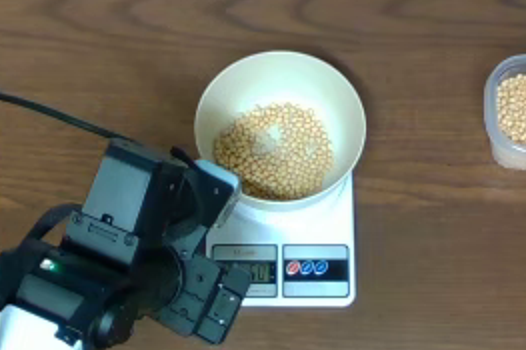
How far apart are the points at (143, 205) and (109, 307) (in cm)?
7.7
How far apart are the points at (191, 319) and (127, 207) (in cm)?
15.1
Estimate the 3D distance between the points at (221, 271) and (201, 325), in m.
0.05
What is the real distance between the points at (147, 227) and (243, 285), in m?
0.14
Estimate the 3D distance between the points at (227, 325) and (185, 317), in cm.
3.5
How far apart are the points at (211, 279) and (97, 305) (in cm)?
17.9
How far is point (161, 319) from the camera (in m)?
0.72
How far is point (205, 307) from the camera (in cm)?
70.4
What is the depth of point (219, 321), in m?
0.72
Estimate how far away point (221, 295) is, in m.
0.72
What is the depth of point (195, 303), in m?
0.71
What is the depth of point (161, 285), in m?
0.66
